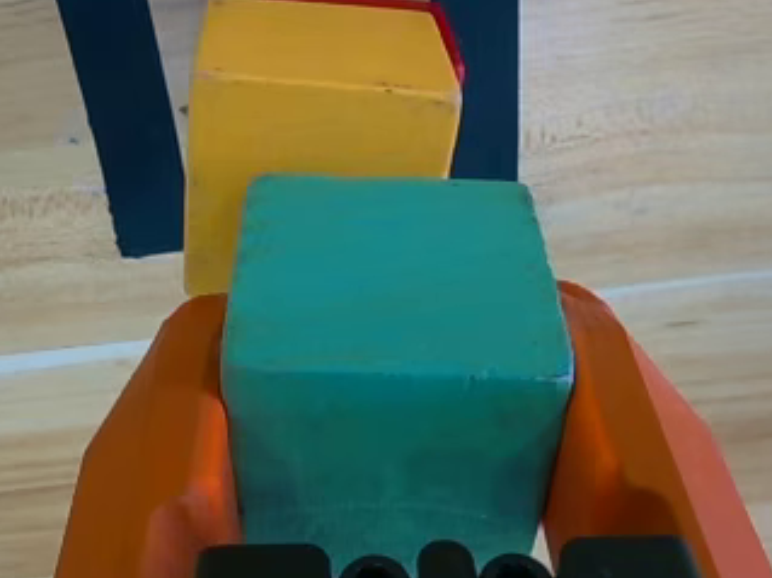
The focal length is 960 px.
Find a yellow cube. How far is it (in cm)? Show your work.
Position in the image: (306, 88)
Edge pixels: (190, 144), (451, 154)
Size in the image = √((451 - 190)² + (154 - 144)²) = 261 px
Actual size ≈ 3.9 cm
Depth = focal length · actual size / size in the image = 960 · 3.9 / 261 = 14.3 cm
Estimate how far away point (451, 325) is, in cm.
11.4
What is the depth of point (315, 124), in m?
0.14
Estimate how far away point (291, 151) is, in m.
0.14
